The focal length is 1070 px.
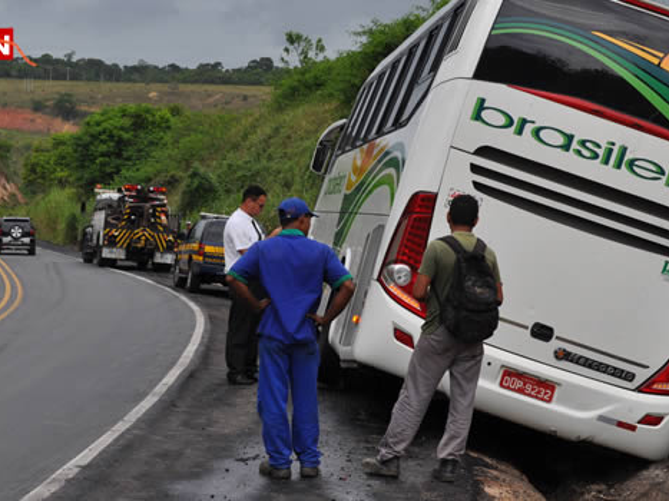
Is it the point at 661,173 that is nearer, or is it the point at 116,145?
the point at 661,173

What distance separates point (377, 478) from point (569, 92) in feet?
10.2

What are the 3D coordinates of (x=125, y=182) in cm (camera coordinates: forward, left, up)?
(7308, 1421, 463)

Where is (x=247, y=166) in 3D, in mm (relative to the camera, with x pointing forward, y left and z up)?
(52350, 4270, 4101)

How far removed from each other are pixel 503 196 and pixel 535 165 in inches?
12.6

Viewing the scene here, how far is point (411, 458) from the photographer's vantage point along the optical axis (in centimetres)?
791

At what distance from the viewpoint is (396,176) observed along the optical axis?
28.3 ft

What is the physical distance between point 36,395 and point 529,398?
17.2ft

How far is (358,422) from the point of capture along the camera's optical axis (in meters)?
9.26

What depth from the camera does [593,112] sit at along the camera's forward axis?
7.64 meters

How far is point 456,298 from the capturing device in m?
6.81

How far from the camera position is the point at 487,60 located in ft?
25.7

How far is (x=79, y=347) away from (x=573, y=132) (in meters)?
9.13

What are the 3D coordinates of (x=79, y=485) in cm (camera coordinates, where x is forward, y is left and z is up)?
(680, 161, -149)

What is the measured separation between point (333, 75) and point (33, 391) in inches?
1831

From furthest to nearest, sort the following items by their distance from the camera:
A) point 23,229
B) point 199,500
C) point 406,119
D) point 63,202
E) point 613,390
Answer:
point 63,202 > point 23,229 > point 406,119 > point 613,390 > point 199,500

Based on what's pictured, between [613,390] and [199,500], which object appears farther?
[613,390]

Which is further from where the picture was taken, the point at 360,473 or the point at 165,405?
the point at 165,405

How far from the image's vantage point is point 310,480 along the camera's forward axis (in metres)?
7.04

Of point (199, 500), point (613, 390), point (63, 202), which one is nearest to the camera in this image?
point (199, 500)

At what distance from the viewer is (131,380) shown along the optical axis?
11699 millimetres

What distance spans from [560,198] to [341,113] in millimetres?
43704

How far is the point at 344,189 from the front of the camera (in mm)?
12051
